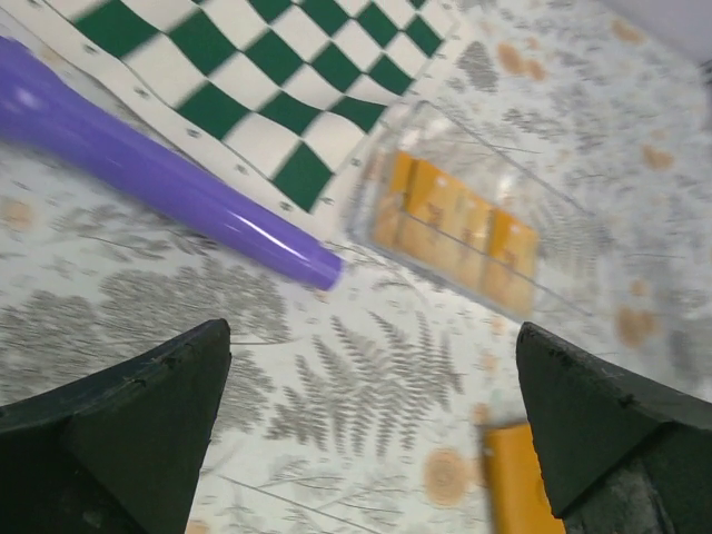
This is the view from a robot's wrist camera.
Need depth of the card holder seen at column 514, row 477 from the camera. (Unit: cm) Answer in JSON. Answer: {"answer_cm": 34.6}
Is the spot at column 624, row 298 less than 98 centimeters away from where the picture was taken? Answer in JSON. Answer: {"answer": true}
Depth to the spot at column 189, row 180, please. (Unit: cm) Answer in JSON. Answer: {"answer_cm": 26.7}
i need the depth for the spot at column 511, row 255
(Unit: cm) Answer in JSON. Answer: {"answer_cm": 41.7}
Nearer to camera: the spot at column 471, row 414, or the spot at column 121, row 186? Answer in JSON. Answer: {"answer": "spot at column 121, row 186"}
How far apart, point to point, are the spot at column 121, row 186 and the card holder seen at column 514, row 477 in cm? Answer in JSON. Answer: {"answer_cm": 32.5}
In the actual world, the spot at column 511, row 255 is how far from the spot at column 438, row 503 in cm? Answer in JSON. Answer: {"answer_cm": 21.2}
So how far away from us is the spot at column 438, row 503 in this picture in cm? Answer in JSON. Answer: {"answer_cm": 32.8}
